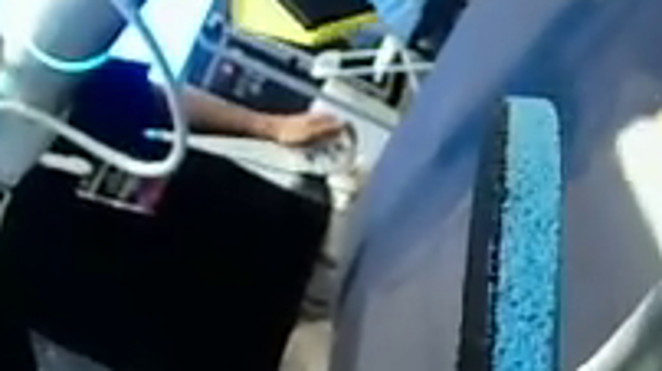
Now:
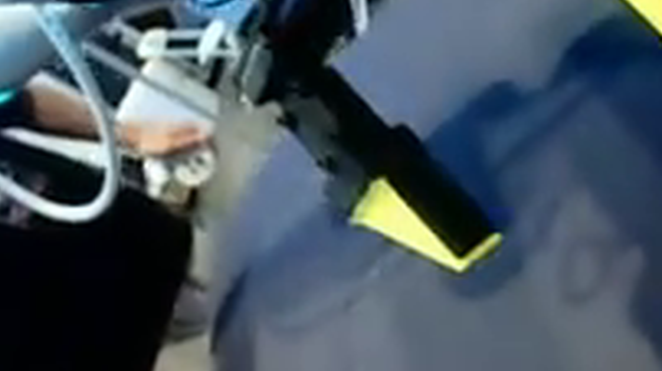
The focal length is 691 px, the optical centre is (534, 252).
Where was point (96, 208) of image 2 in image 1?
[171, 162]
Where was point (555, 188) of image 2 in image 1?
[617, 76]
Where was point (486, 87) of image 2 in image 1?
[565, 5]
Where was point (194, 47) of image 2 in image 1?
[370, 65]
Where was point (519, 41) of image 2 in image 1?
out of view
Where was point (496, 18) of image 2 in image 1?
out of view
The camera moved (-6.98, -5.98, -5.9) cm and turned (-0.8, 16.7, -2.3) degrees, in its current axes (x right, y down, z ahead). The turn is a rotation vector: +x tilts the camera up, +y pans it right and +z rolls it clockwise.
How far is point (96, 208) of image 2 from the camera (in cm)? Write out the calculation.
Match in image 1: (171, 162)
Lens distortion: too large to triangulate
Depth by eye ≈ 42.7 cm
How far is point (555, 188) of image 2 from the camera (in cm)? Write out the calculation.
Match in image 1: (617, 76)
Lens distortion: small
Without the rotation = (617, 76) rotated by (0.8, -16.7, 2.3) degrees = (421, 64)
Disparity in x = 421 - 555 = -134 px
Pixels from centre = 421 - 534 = -113 px
Depth = (focal length * move right - pixels from centre * move ahead) / disparity = (691 * (-6.98) - (-113) * (-5.9)) / (-134) = (-4823.18 - 666.7) / (-134) = -5489.88 / (-134) = 41.0 cm
